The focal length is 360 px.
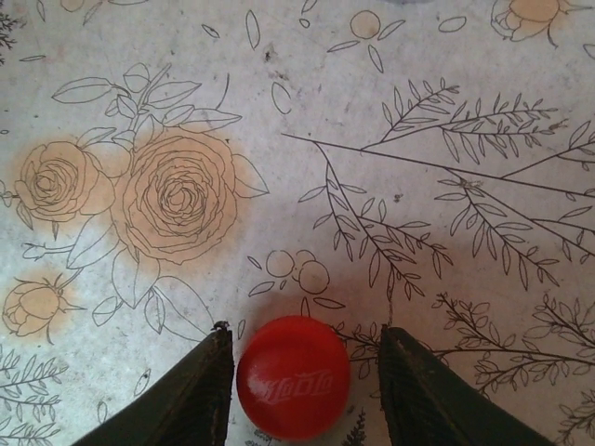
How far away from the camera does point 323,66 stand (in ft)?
0.359

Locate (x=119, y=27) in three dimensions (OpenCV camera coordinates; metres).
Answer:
(-0.059, -0.065, 0.117)

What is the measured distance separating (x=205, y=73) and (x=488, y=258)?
10.0 centimetres

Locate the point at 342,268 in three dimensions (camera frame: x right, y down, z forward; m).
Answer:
(0.012, 0.012, 0.103)

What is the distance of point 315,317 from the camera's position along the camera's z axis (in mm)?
103

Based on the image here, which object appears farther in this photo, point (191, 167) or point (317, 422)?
point (191, 167)

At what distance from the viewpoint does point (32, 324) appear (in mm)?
110

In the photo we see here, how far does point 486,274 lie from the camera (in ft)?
0.325

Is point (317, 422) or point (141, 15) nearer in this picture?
point (317, 422)

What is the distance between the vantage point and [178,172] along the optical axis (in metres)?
0.111

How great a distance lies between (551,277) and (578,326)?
0.047ft

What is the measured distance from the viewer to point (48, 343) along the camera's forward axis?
109mm

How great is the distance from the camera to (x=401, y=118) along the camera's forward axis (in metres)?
0.106

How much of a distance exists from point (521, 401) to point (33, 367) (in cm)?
14.1

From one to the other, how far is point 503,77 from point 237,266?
0.095 m

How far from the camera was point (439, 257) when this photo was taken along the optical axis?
101 mm
